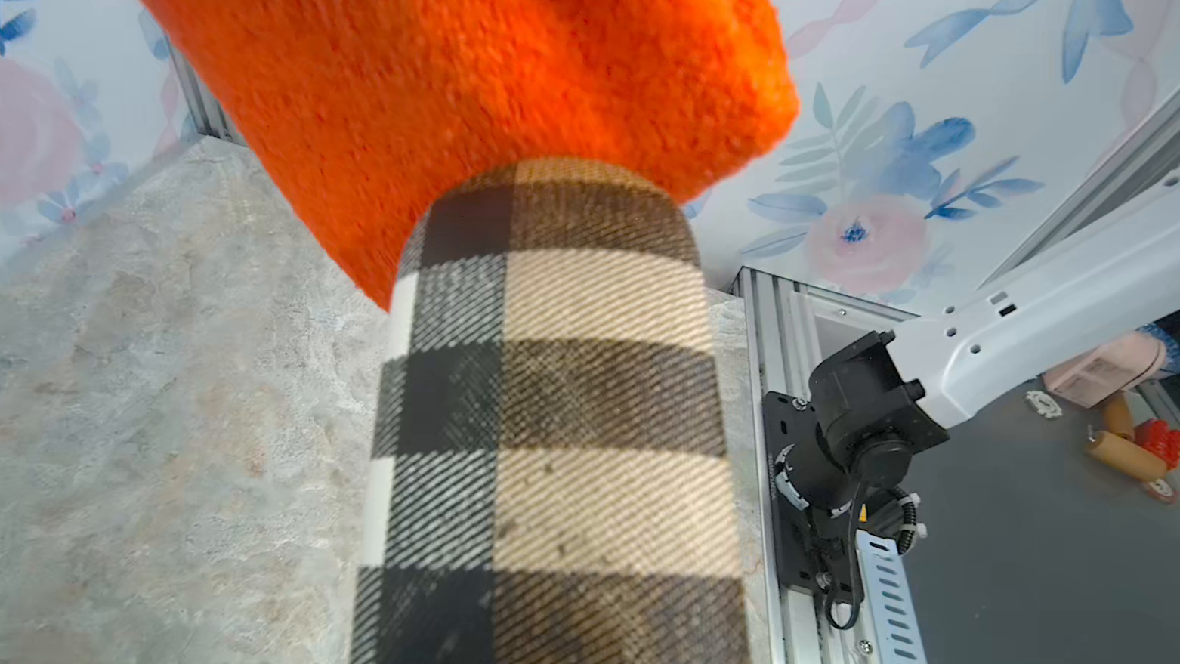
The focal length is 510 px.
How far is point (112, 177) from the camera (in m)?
0.577
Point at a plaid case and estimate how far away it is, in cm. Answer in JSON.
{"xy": [554, 484], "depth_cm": 7.1}
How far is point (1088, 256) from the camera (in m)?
0.291
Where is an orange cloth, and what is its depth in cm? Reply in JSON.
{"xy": [460, 75], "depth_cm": 8.6}
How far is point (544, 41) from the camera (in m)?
0.086
